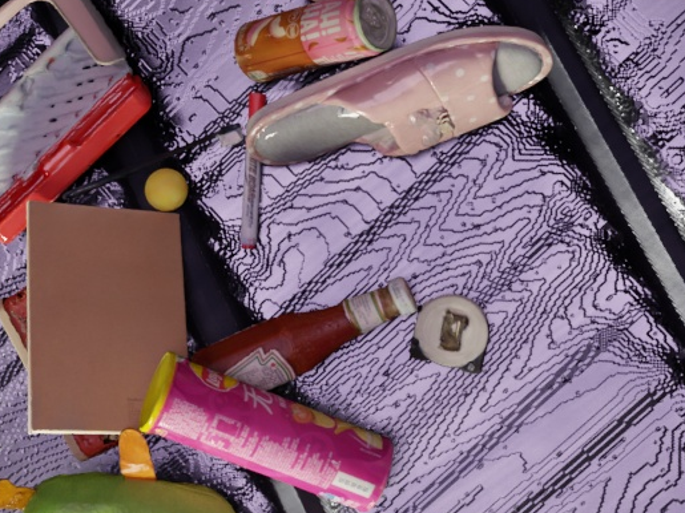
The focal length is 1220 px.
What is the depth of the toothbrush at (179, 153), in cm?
113.0
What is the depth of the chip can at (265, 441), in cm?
104.7
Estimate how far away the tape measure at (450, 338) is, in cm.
106.8
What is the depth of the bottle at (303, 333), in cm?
108.8
